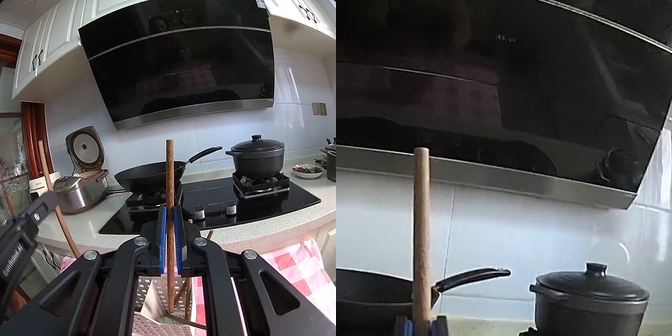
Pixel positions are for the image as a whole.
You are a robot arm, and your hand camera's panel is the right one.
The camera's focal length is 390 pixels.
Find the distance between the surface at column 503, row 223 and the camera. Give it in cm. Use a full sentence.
In this image, the depth of the surface at column 503, row 223 is roughly 98.8 cm.

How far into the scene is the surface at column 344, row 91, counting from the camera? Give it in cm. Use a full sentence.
The surface at column 344, row 91 has a depth from the camera of 72.4 cm.

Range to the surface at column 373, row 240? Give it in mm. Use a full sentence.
The range from the camera to the surface at column 373, row 240 is 872 mm.

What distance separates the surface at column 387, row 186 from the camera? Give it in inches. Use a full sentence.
Looking through the camera, the surface at column 387, row 186 is about 35.4 in away.

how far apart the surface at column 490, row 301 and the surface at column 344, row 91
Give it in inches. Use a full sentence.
Measured point to point, the surface at column 490, row 301 and the surface at column 344, row 91 are 24.6 in apart.

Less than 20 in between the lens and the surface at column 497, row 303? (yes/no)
No

